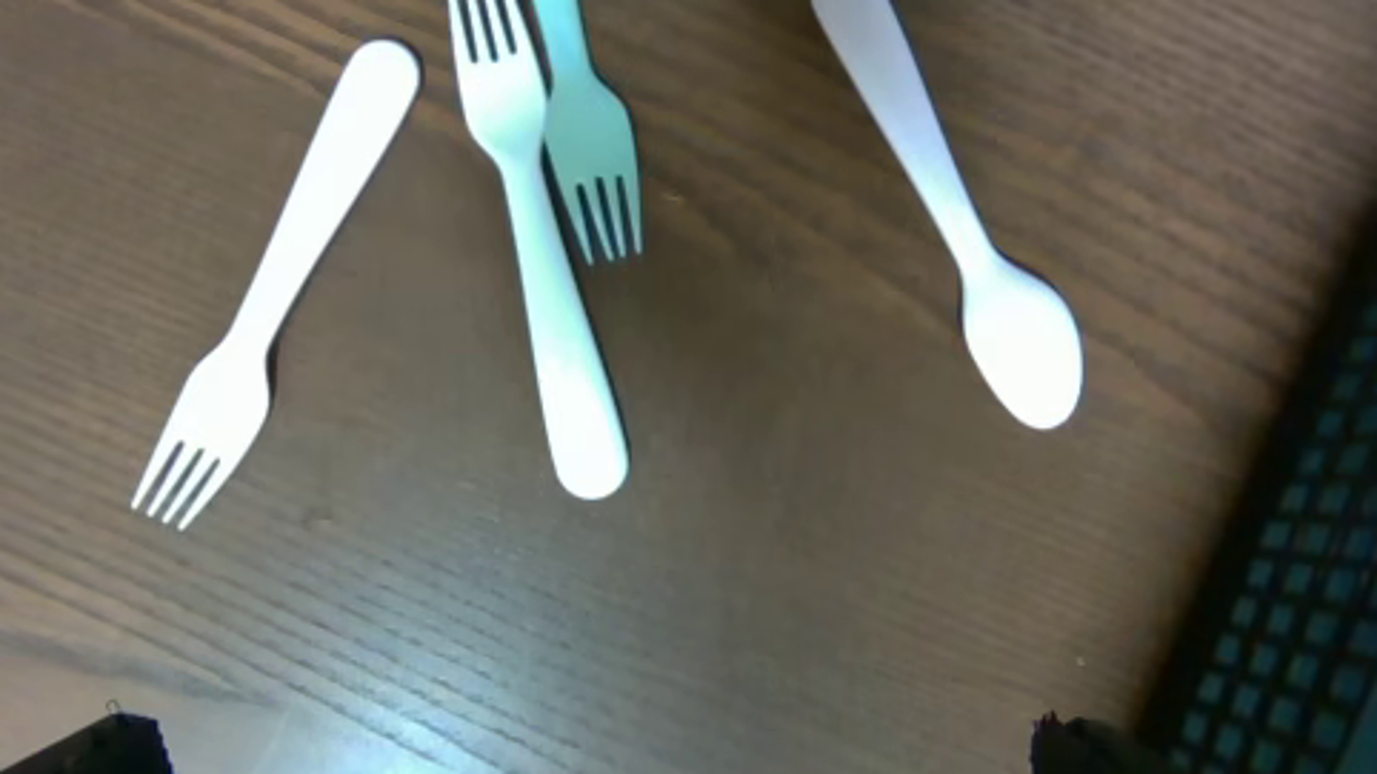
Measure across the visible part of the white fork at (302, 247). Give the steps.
Physical span ≈ 16.3 cm
Opposite edges: (166, 520), (402, 47)
Apparent span = √((402 − 166)² + (520 − 47)²) = 529 px
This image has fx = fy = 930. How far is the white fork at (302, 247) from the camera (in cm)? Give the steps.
Depth = focal length × physical span ÷ apparent span = 930 × 16.3 ÷ 529 = 28.7 cm
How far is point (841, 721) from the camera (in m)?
0.289
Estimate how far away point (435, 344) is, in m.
0.287
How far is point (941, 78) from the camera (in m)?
0.291
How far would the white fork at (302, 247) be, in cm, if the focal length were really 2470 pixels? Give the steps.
Depth = focal length × physical span ÷ apparent span = 2470 × 16.3 ÷ 529 = 76.1 cm
